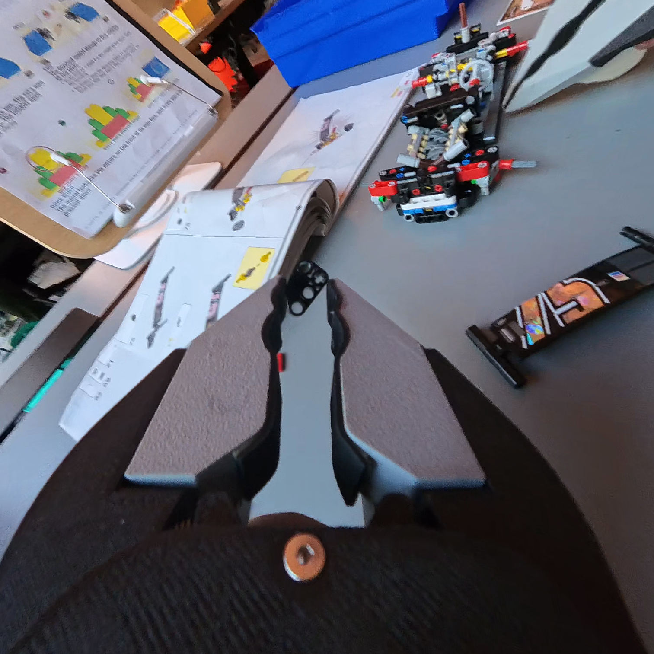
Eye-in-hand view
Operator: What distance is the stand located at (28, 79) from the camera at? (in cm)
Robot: Roughly 35.9 centimetres.
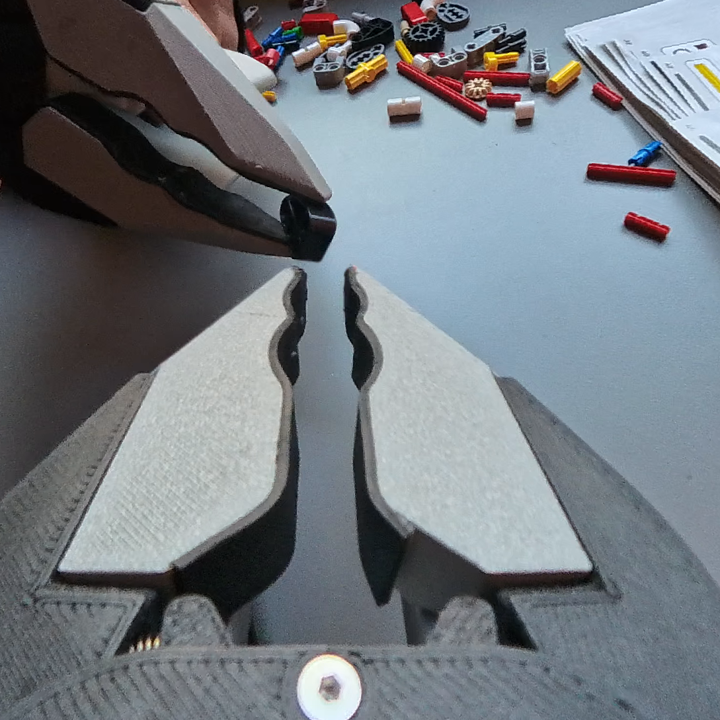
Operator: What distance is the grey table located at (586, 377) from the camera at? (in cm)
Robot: Roughly 18.2 centimetres.
